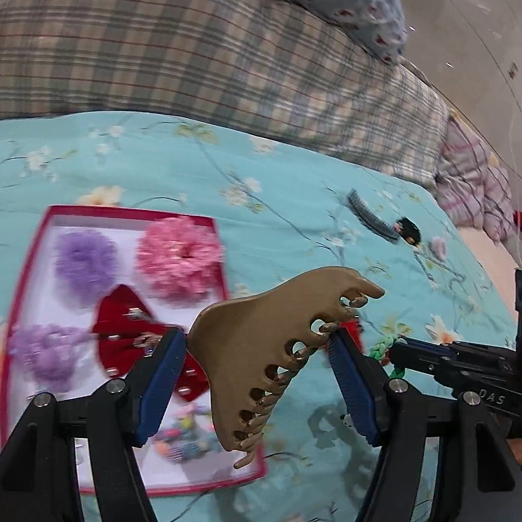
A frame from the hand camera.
For a two-finger grasp, how wide is the pink fluffy scrunchie? Tell me briefly.
Answer:
Approximately 83 mm.
Distance of the blue floral sheet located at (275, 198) from the lens? Answer in a sentence.
Answer:
Its depth is about 436 mm.
